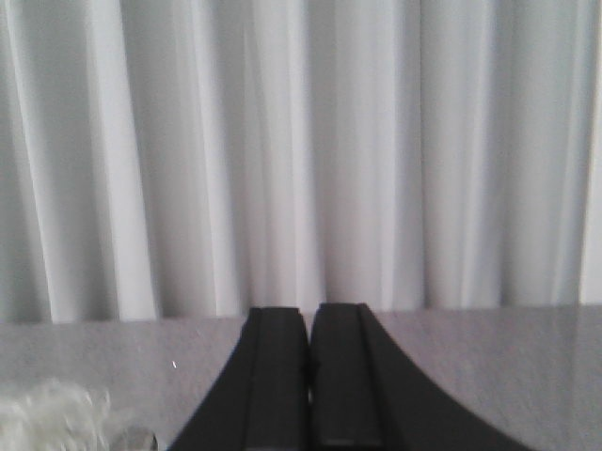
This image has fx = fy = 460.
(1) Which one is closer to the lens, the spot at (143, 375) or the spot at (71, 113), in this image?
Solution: the spot at (143, 375)
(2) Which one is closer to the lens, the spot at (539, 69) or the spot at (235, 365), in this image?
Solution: the spot at (235, 365)
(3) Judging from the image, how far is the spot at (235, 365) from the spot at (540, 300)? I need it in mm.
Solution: around 784 mm
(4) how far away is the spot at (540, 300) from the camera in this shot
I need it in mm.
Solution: around 750 mm
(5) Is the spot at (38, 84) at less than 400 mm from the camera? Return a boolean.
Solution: false
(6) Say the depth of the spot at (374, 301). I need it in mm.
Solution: around 756 mm
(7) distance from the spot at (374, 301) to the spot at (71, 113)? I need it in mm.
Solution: around 552 mm
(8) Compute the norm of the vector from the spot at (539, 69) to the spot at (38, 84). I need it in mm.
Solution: around 730 mm
